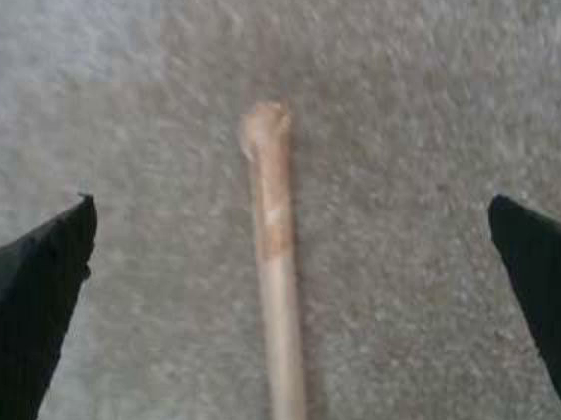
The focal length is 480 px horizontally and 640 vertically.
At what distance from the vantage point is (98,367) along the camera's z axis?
256 mm

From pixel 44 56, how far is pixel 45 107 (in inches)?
0.84

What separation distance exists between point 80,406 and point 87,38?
151mm

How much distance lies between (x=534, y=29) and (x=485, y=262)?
66 mm

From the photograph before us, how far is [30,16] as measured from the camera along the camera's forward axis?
0.259 m

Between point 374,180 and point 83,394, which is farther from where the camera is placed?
point 83,394

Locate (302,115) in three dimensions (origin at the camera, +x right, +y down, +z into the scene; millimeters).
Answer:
(9, -31, 213)

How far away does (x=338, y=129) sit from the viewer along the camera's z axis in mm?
207

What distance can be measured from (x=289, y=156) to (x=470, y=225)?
0.076 meters

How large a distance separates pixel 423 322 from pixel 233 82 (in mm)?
115

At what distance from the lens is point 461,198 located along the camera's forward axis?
187 millimetres

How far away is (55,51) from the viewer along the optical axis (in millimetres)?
260

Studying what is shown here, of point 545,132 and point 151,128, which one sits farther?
point 151,128

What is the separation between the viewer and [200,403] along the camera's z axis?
0.231 m

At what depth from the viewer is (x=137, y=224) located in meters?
0.247

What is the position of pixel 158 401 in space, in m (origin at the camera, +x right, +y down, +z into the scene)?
(-0.062, 0.072, 0.240)

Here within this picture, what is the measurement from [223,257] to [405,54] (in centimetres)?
10.4

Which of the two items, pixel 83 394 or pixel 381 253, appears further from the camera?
pixel 83 394

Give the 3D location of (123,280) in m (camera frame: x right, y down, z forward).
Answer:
(-0.082, 0.028, 0.250)

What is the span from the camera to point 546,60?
6.99 inches

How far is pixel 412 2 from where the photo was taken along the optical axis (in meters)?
0.197
